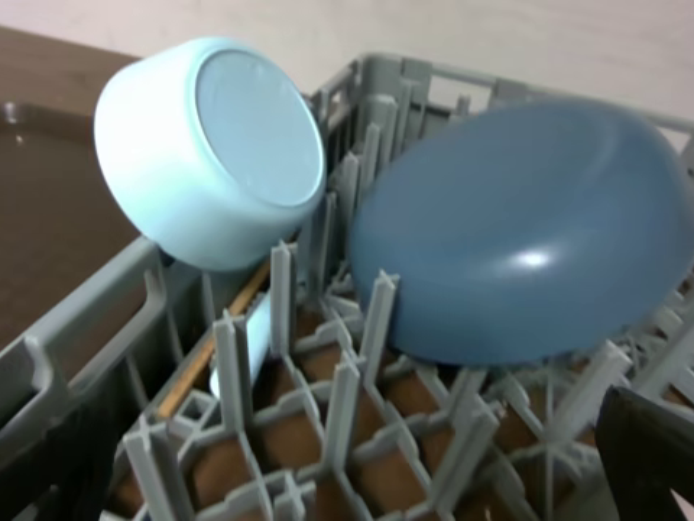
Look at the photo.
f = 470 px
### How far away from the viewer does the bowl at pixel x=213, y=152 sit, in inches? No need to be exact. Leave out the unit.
8

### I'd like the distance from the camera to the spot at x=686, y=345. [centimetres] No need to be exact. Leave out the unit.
25

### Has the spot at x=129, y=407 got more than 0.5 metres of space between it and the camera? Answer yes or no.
no

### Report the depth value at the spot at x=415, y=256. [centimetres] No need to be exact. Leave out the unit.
23

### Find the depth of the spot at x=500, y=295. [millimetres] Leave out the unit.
205

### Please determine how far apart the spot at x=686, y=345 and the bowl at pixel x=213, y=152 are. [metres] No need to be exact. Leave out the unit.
0.26

